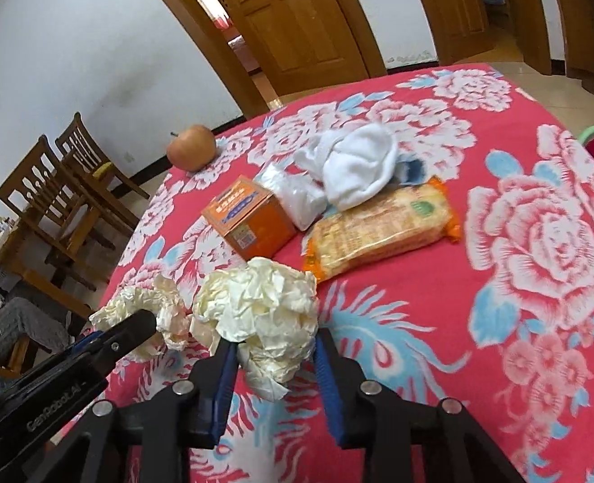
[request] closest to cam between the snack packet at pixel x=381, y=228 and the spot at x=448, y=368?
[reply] spot at x=448, y=368
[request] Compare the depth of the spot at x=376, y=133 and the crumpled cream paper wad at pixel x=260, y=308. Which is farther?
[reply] spot at x=376, y=133
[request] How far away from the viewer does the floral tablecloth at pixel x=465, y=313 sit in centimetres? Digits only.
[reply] 12.3
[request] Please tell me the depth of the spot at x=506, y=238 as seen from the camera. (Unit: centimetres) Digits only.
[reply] 13.6
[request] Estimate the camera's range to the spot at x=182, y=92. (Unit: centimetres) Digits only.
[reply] 158.2
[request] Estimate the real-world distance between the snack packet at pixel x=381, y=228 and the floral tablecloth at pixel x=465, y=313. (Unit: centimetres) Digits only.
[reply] 6.8
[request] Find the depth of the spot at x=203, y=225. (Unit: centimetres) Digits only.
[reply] 27.3
